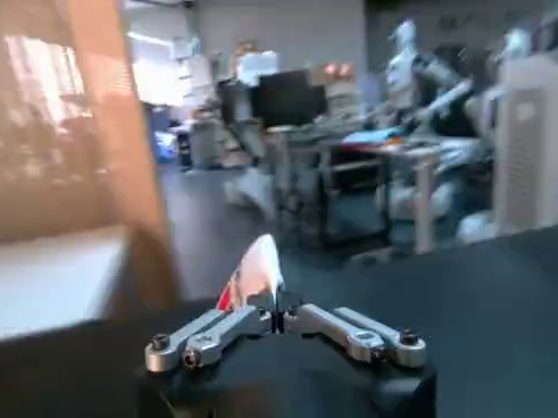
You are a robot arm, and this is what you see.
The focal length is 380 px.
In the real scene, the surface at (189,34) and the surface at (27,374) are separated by 297.7 in, point to point.
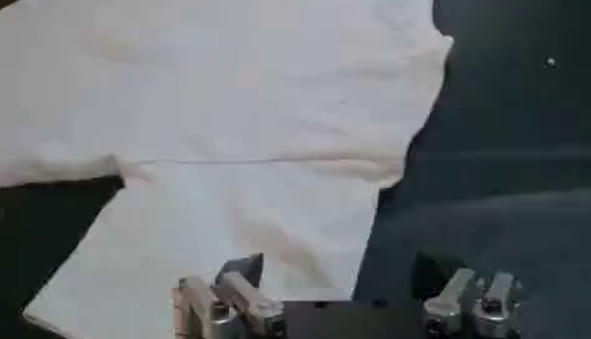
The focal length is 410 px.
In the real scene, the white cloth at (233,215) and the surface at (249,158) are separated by 2.1 in, point to point.
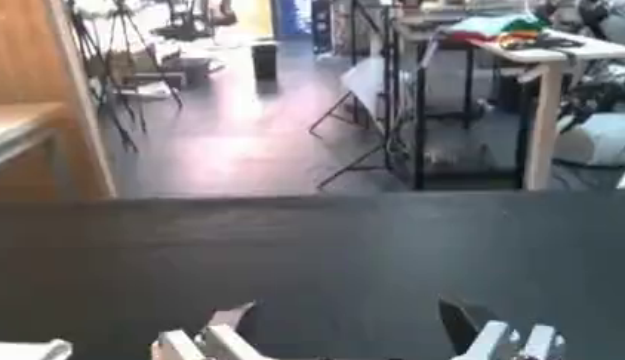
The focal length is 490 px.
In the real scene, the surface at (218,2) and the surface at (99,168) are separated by 244.6 in, point to point.
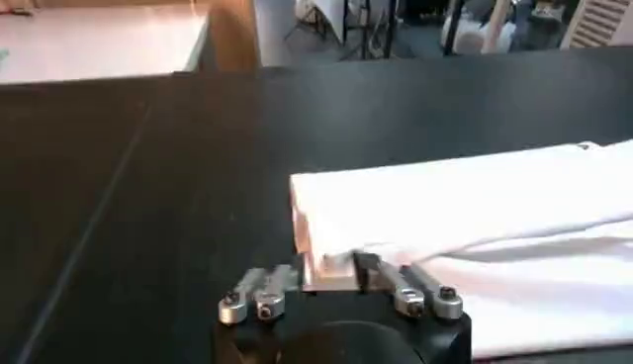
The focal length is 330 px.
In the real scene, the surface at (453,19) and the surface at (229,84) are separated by 96.6 in, point to point.
